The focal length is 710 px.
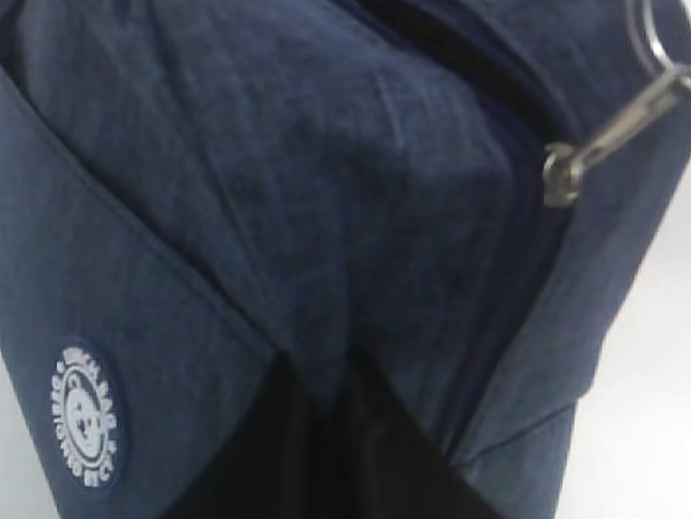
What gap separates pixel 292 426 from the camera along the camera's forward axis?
93 mm

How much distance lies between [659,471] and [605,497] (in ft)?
0.079

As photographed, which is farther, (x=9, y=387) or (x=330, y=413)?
(x=9, y=387)

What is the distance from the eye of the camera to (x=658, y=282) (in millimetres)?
333

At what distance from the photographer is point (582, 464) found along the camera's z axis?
0.266 m

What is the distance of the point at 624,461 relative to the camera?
26.7cm

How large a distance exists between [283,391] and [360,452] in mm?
19

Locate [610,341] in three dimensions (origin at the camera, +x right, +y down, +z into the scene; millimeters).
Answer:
(109, 34, 306)

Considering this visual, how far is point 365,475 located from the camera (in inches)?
3.27

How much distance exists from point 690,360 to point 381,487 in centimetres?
26.0

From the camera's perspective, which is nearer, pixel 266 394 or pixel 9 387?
pixel 266 394

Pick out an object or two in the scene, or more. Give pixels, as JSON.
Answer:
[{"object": "lunch bag", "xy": [325, 181]}]

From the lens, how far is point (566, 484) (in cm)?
25.9

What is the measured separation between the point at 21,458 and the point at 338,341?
188mm

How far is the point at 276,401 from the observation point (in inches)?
3.92

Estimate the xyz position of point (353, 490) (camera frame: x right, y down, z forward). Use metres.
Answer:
(0.001, 0.026, 0.083)

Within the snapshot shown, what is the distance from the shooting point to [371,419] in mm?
95
